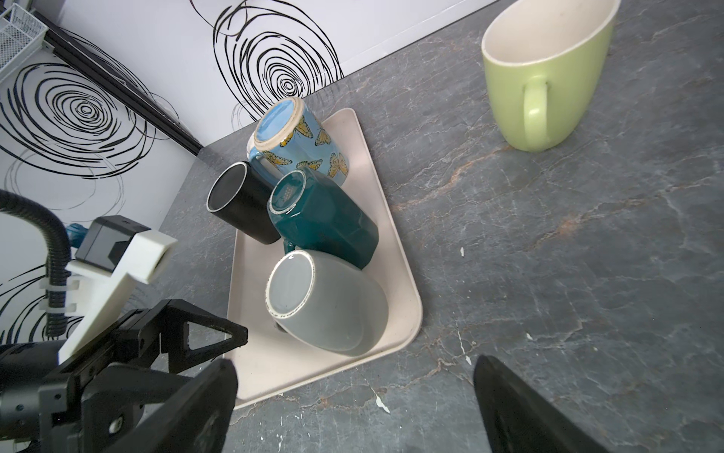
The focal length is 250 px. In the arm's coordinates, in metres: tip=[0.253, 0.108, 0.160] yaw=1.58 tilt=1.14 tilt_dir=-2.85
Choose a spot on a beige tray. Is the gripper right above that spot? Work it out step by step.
Beige tray: pixel (277, 364)
Where the gripper would land: (448, 388)
Offset right in the picture ≈ -0.191 m
Offset up in the picture ≈ 0.030 m
Picture right, in the arm's axes = (cos(yaw), sin(yaw)) = (cos(1.58), sin(1.58)) = (-0.009, 1.000)
Picture up, in the arm's axes = (-sin(yaw), cos(yaw)) = (-1.000, -0.009)
Move = offset right × picture right + offset up × picture up = -0.191 × (-0.009, 1.000) + 0.030 × (-1.000, -0.009) = (-0.028, -0.191) m
New position = tip + move = (0.253, 0.108) + (-0.028, -0.191) = (0.225, -0.083) m
Distance to move = √((-0.028)² + (-0.191)²) = 0.193 m
Lined up (within 0.02 m)? 0.193 ≥ 0.02, so no
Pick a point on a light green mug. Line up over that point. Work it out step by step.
Light green mug: pixel (546, 40)
Where the gripper would land: (448, 388)
Offset right in the picture ≈ 0.152 m
Offset up in the picture ≈ 0.235 m
Picture right, in the arm's axes = (cos(yaw), sin(yaw)) = (cos(1.58), sin(1.58)) = (-0.009, 1.000)
Picture up, in the arm's axes = (-sin(yaw), cos(yaw)) = (-1.000, -0.009)
Move = offset right × picture right + offset up × picture up = 0.152 × (-0.009, 1.000) + 0.235 × (-1.000, -0.009) = (-0.236, 0.150) m
New position = tip + move = (0.253, 0.108) + (-0.236, 0.150) = (0.017, 0.258) m
Distance to move = √((-0.236)² + 0.150²) = 0.280 m
Lined up to begin with (within 0.02 m)? 0.280 ≥ 0.02, so no
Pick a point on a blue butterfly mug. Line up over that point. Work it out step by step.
Blue butterfly mug: pixel (292, 142)
Where the gripper would land: (448, 388)
Offset right in the picture ≈ -0.109 m
Offset up in the picture ≈ 0.239 m
Picture right, in the arm's axes = (cos(yaw), sin(yaw)) = (cos(1.58), sin(1.58)) = (-0.009, 1.000)
Picture up, in the arm's axes = (-sin(yaw), cos(yaw)) = (-1.000, -0.009)
Move = offset right × picture right + offset up × picture up = -0.109 × (-0.009, 1.000) + 0.239 × (-1.000, -0.009) = (-0.238, -0.111) m
New position = tip + move = (0.253, 0.108) + (-0.238, -0.111) = (0.015, -0.003) m
Distance to move = √((-0.238)² + (-0.111)²) = 0.263 m
Lined up to begin with (within 0.02 m)? 0.263 ≥ 0.02, so no
